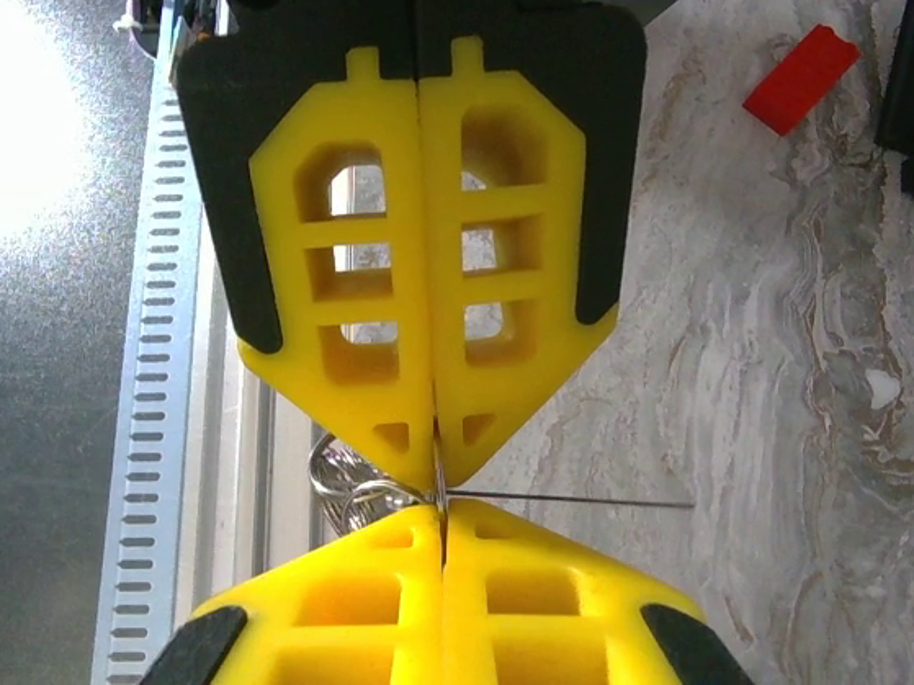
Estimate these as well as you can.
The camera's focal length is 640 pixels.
**Determine the left-right offset of the small red block from the fingertips. Report lengths in inches.**
8.4 inches to the right.

**Along the tool's pointing axis, how far past the tip is the small red block? Report lengths in inches.**
About 12.6 inches.

**If I want the jaws centered on the small red block vertically in the wrist view, how far up or down do I go? Report lengths in inches.**
0.9 inches up.

